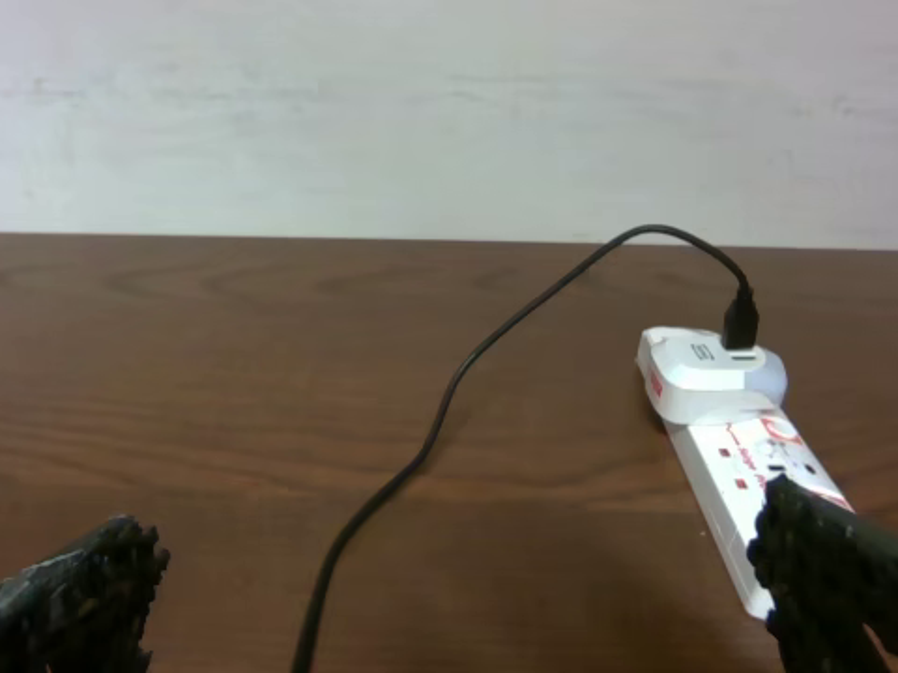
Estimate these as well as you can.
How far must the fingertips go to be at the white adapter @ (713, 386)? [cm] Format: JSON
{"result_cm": 26.8}
